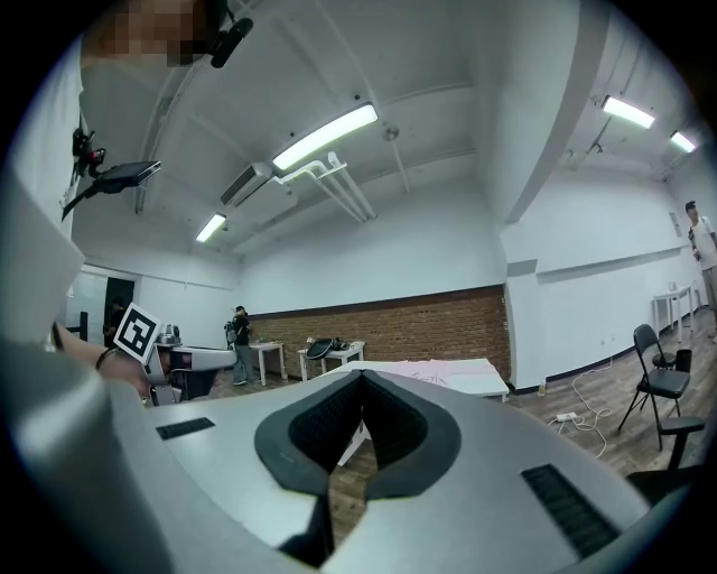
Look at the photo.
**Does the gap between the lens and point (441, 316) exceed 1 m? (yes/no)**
Yes

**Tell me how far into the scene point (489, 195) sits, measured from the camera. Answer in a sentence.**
The range from the camera to point (489, 195) is 1.81 m.

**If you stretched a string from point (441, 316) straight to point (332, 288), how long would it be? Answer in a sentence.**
The 3D distance between point (441, 316) and point (332, 288) comes to 1.74 m.

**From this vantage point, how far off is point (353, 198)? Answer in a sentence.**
Point (353, 198) has a depth from the camera of 2.48 m.

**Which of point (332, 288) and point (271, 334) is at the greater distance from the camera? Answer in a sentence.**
Between point (332, 288) and point (271, 334), the more distant from the lens is point (271, 334).

